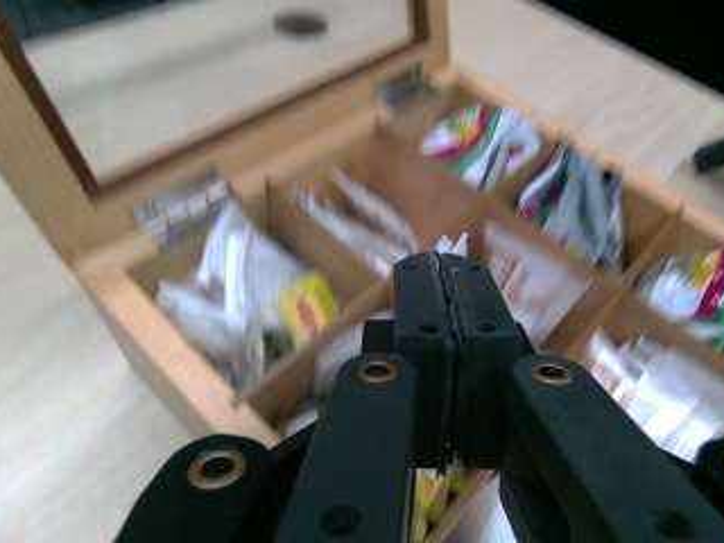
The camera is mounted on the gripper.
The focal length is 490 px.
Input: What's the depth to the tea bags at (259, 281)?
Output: 18.9 cm
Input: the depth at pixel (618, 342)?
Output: 20.3 cm
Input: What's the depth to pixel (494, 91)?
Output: 27.7 cm
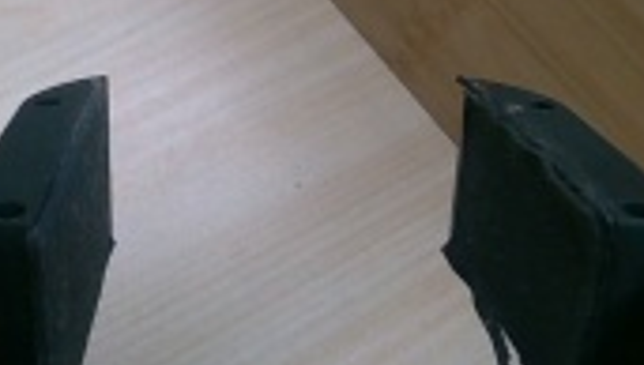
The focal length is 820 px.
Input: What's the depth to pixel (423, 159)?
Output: 19.5 cm
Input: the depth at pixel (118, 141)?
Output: 17.6 cm
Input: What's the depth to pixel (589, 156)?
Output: 8.7 cm
